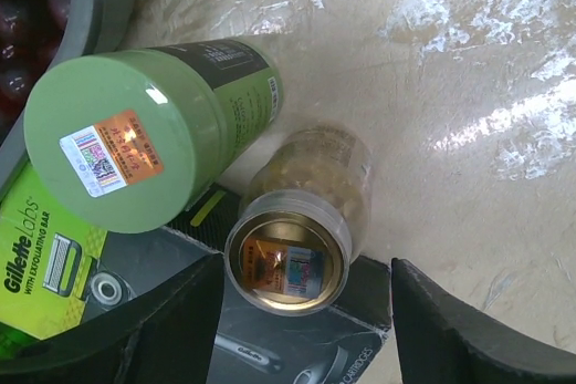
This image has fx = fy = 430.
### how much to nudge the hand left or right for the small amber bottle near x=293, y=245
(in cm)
left 0.3 cm

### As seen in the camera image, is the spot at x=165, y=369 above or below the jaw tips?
below

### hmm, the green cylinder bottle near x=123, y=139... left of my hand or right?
left

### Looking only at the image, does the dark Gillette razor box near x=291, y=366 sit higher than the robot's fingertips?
no

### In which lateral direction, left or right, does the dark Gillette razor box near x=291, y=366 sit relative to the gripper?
left

